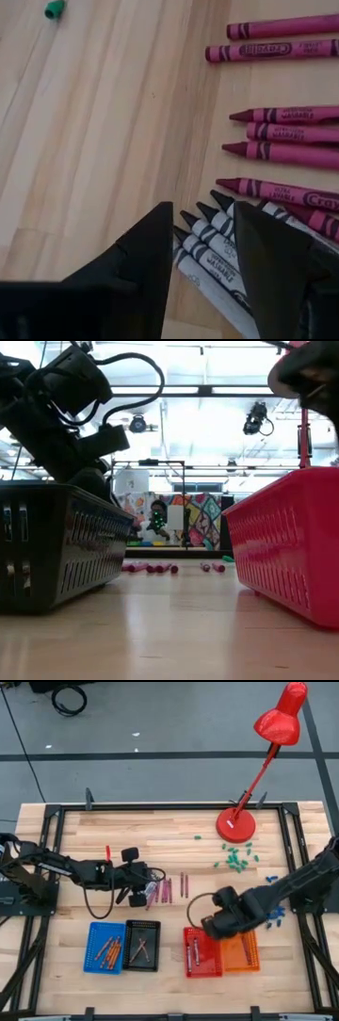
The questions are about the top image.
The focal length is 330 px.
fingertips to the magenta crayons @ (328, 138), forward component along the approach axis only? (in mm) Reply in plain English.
The gripper's remaining advance to be level with the magenta crayons @ (328, 138) is 51 mm.
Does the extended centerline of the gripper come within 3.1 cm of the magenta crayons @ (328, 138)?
No.
